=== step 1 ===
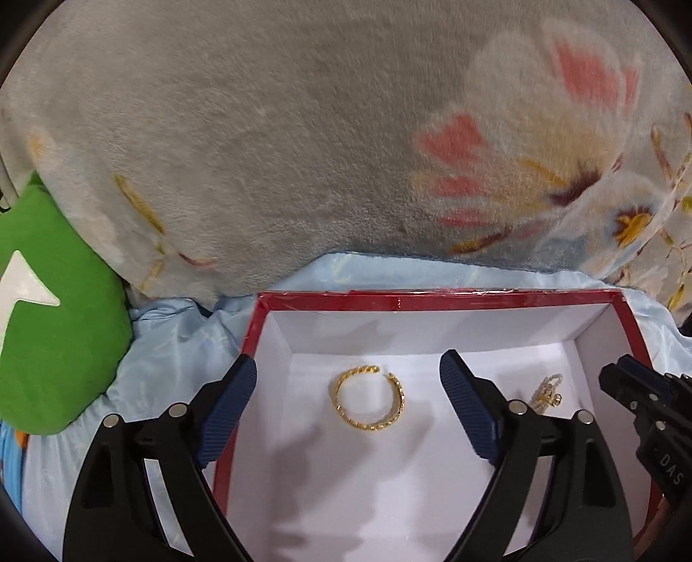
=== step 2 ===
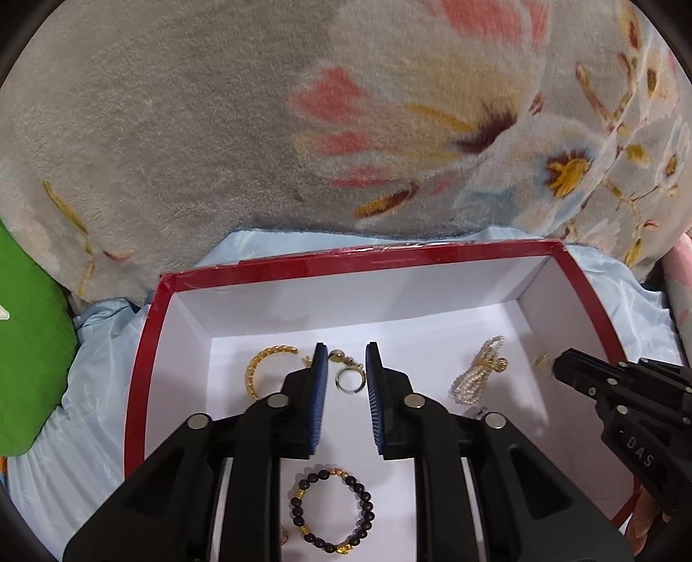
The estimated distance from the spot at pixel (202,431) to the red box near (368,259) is 13.5 cm.
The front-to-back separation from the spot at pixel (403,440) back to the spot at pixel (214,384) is 13.0 cm.
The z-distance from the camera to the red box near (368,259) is 16.9 cm.
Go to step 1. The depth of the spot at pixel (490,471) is 15.3 cm.
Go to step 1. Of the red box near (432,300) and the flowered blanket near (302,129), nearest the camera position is the flowered blanket.
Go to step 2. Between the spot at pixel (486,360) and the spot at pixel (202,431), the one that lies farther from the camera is the spot at pixel (486,360).
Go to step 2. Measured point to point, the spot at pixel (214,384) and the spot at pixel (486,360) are 23.1 cm apart.
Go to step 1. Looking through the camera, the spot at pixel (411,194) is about 17.4 cm away.
